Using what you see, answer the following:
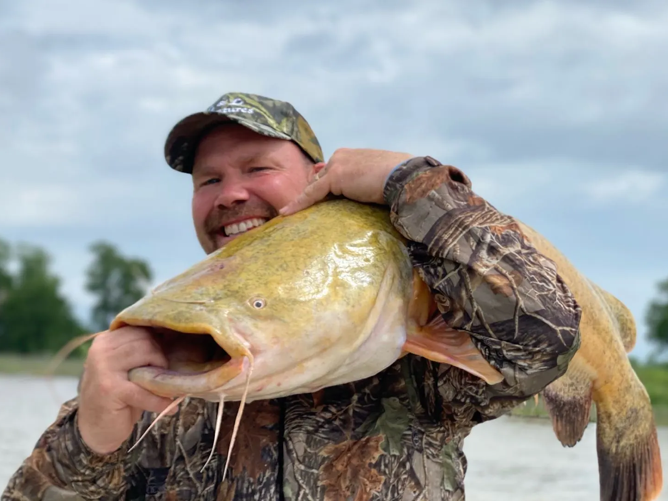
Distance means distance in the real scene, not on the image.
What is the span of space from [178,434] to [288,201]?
3.01 feet

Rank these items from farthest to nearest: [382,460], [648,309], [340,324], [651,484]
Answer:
[648,309], [651,484], [382,460], [340,324]

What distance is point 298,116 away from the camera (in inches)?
119

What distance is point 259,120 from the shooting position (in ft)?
9.18

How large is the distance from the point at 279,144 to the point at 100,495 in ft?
4.57

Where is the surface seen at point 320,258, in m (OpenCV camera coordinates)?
(-0.04, 0.02, 1.94)

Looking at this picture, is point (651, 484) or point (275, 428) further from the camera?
point (651, 484)

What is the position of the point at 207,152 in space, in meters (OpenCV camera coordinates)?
(-0.50, -0.39, 2.90)

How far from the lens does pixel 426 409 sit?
93.6 inches

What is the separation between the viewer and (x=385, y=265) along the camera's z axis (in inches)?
78.9

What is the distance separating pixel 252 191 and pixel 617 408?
64.9 inches

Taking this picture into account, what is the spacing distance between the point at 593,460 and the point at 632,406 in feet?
45.6

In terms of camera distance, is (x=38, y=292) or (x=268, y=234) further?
(x=38, y=292)

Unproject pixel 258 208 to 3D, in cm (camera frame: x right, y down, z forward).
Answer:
(-28, -16, 267)

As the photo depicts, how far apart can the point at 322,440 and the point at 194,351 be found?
0.65 m

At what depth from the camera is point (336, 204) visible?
2178 mm

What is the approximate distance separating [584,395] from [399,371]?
86cm

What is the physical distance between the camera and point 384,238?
2071 mm

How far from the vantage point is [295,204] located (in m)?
2.21

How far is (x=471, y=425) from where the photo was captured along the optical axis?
241 cm

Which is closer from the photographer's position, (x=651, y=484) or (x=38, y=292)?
(x=651, y=484)

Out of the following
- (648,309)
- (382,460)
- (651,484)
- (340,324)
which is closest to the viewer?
(340,324)

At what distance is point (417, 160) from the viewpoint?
2.03m
